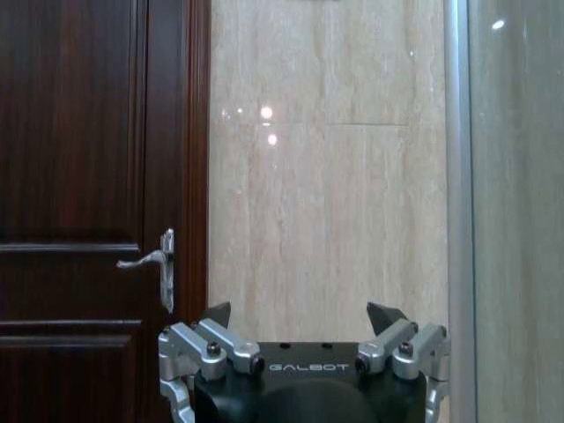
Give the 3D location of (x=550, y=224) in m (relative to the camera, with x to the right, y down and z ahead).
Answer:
(0.551, 0.015, 0.592)

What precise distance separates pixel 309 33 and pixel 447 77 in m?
0.30

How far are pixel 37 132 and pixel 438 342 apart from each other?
0.90 meters

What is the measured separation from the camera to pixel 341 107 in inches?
23.88

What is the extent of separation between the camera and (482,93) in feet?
1.92

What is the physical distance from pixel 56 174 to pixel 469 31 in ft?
3.16

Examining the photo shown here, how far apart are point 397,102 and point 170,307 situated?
0.62 metres

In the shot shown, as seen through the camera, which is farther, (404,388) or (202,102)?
(202,102)

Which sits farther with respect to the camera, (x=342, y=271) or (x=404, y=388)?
(x=342, y=271)

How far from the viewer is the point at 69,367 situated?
680 mm

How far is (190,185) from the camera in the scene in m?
0.58

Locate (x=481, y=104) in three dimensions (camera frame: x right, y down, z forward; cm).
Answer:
(40.4, -17.0, 58.4)

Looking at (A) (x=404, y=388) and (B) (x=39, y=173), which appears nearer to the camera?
(A) (x=404, y=388)

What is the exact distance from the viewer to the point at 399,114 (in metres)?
0.61

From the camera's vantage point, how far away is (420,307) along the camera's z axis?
591 millimetres

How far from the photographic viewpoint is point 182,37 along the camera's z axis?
1.975 ft

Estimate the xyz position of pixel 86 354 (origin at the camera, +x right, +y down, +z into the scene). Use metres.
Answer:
(-0.475, 0.252, 0.681)

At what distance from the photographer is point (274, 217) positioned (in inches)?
23.50

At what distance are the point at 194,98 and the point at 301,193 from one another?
266mm

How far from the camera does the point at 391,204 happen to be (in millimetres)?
600

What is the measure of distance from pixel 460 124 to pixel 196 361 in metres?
0.63
